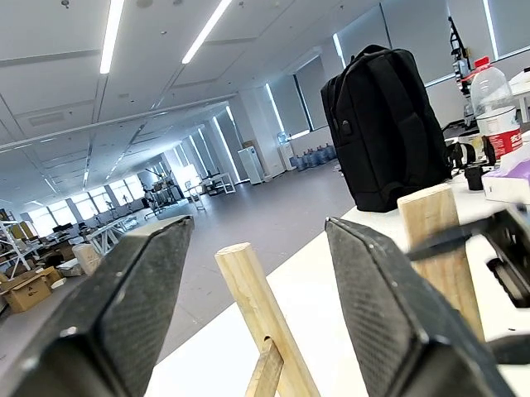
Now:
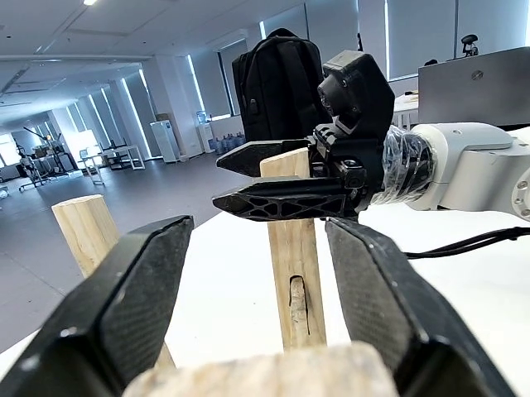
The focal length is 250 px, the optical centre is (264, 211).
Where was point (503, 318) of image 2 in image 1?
out of view
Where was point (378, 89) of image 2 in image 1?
moved
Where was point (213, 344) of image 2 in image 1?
[342, 378]
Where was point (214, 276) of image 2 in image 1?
[328, 304]
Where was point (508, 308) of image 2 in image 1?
out of view
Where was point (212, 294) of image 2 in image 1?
[329, 324]
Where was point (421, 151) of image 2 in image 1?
out of view
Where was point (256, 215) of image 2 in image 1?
moved
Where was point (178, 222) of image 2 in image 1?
on the gripper
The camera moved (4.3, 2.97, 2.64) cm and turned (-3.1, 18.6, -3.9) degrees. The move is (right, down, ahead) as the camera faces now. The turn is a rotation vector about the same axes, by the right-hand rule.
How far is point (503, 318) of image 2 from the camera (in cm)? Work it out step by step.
Same point in image 1: out of view, so can't triangulate
Depth ~ 28.1 cm
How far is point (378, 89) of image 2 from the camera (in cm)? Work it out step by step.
Same point in image 1: it moved, so can't triangulate
Depth ~ 15.3 cm
